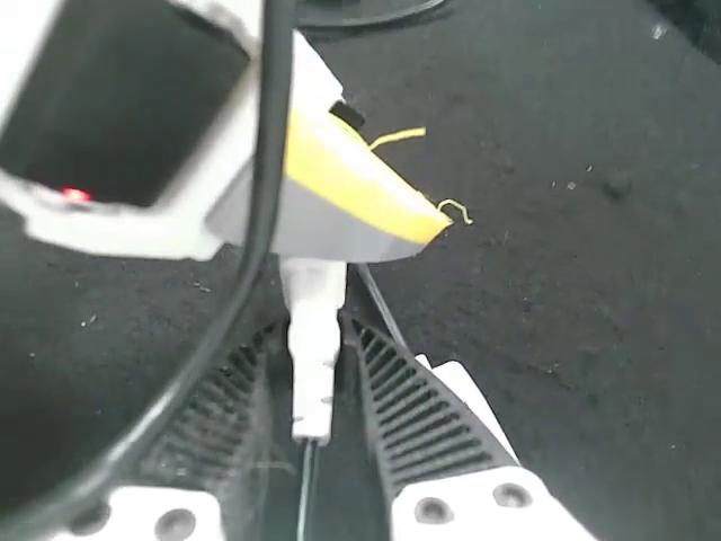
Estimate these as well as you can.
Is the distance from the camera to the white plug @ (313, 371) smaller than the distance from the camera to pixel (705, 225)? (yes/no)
yes
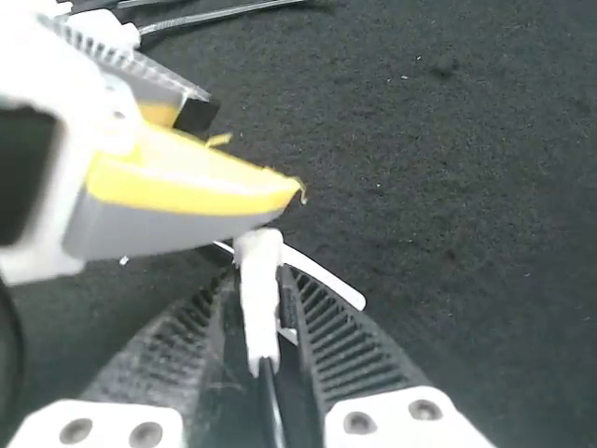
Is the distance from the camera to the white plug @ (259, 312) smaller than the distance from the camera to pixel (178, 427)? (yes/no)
no
